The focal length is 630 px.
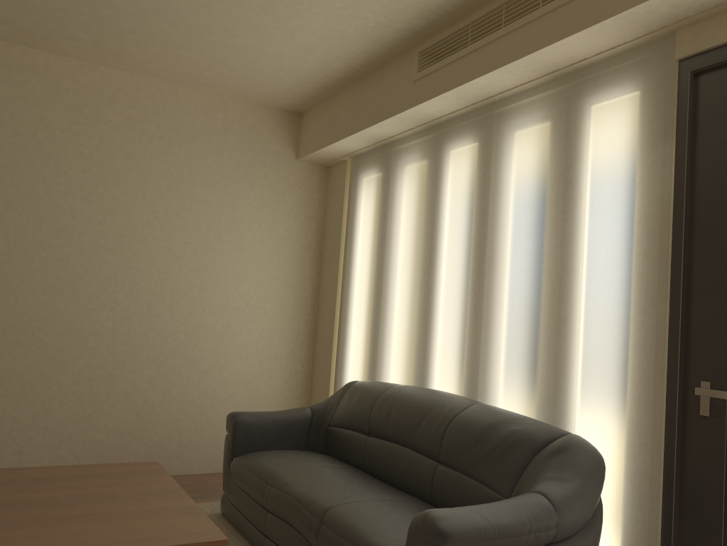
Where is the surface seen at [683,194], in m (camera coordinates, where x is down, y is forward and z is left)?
(-0.32, 2.57, -1.30)

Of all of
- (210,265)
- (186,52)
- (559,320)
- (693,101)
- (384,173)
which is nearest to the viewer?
(693,101)

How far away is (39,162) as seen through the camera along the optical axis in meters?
4.41

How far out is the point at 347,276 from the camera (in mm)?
4978

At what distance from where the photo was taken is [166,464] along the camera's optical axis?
4780 mm

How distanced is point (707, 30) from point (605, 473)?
1.88 m

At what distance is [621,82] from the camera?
9.42 ft

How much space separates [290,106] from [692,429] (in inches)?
154

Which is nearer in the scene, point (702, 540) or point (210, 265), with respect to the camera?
point (702, 540)

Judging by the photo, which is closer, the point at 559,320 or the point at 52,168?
the point at 559,320

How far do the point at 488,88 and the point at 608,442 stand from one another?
193cm

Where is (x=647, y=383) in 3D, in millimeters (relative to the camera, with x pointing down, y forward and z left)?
(457, 2605, -1173)

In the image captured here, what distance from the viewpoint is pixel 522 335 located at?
3.25m

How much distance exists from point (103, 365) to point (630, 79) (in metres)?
3.87

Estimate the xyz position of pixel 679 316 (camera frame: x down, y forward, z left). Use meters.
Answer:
(0.17, 2.53, -1.27)

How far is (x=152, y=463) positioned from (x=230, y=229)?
230 cm

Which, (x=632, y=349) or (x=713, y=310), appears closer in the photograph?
(x=713, y=310)

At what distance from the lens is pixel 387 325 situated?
4396 mm

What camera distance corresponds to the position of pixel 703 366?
2.45 m

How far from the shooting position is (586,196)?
9.77ft

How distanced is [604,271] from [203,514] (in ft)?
6.56

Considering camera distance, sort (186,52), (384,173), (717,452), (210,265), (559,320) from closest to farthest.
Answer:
(717,452), (559,320), (186,52), (384,173), (210,265)

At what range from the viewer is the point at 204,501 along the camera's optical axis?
13.8 feet
